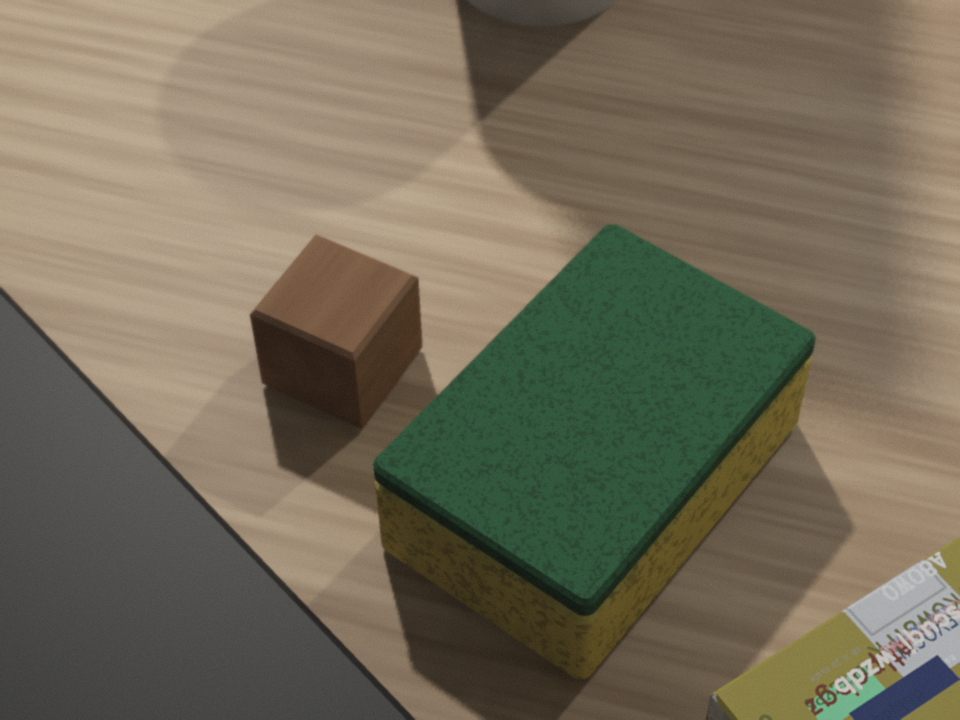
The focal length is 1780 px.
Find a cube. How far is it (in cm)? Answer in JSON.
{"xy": [338, 330], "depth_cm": 39.6}
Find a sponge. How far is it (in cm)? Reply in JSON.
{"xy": [592, 446], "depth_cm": 36.9}
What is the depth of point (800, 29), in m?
0.50
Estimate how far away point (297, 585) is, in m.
0.39
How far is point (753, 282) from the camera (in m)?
0.44
